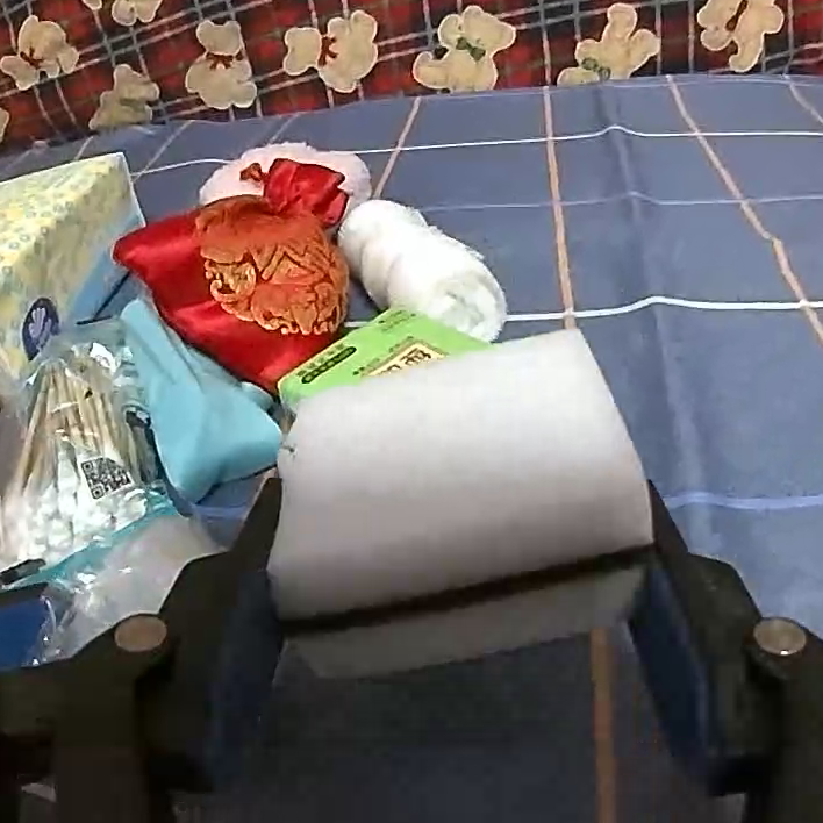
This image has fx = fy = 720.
[request] Which direction of camera yaw, left or right, would take the teal cloth near [210, 421] farther from the middle of the image?
[reply] right
[request] From the camera, which is not to the left of the other, the white sponge block near [456, 473] or the red pouch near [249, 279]?
[reply] the white sponge block
[request] To wedge a folded napkin into the gap between the white sponge block near [456, 473] and the red pouch, which side of the white sponge block near [456, 473] should it go against, from the camera's view: right or left?
[reply] left
[request] If the image were displayed upside down on a monitor, which of the white sponge block near [456, 473] or the red pouch would a viewer see further up the screen?
[reply] the white sponge block
[request] If the camera may only move in a straight line, which of the white sponge block near [456, 473] or the red pouch is the longer trip to bump?
[reply] the red pouch
